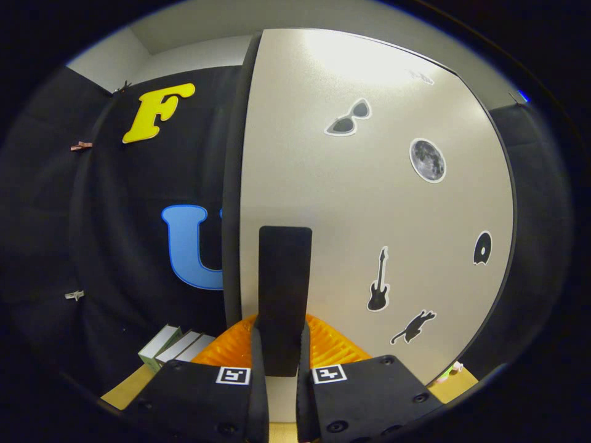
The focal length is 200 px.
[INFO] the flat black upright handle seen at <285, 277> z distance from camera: 108 millimetres
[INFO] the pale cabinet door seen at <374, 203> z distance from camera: 142 millimetres
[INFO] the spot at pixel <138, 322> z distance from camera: 456 millimetres
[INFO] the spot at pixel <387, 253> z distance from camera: 143 millimetres
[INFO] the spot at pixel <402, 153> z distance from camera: 144 millimetres
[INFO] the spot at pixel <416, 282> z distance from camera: 145 millimetres
